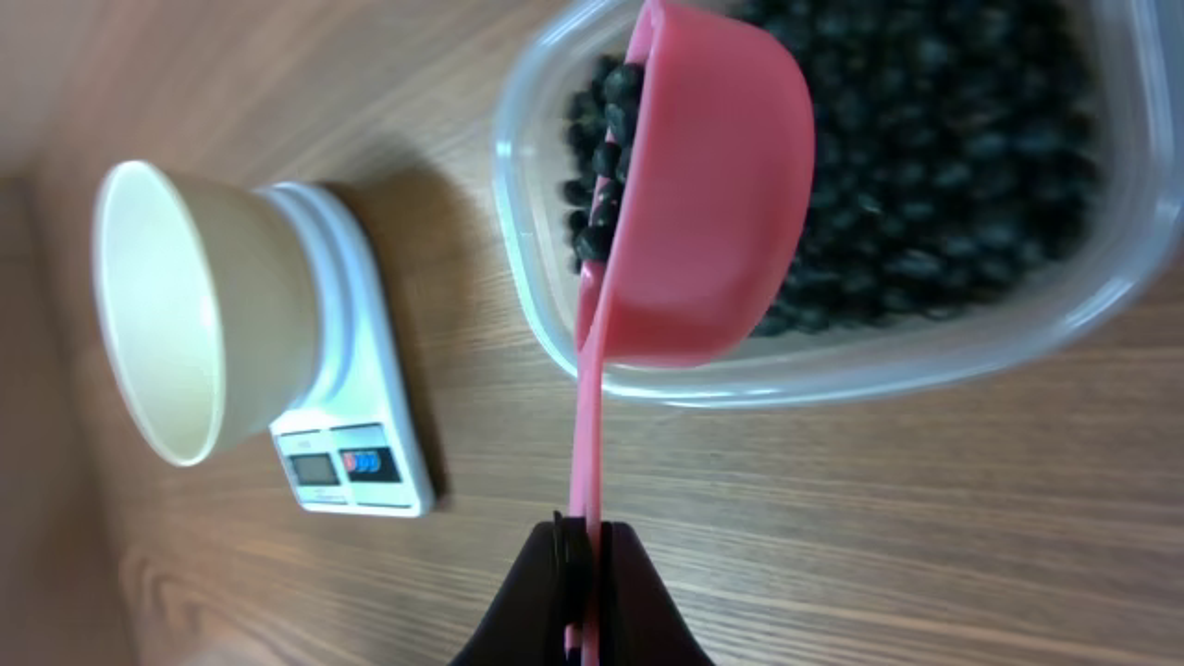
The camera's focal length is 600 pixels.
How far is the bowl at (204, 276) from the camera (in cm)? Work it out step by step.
True size ≈ 13.8 cm
Edges: (176, 174), (238, 440)
Size in pixels = √((238 − 176)² + (440 − 174)²) = 273 px
Depth = focal length × true size ÷ size in pixels = 600 × 13.8 ÷ 273 = 30.3 cm
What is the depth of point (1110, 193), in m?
0.123
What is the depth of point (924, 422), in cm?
19.8
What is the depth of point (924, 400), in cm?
19.7
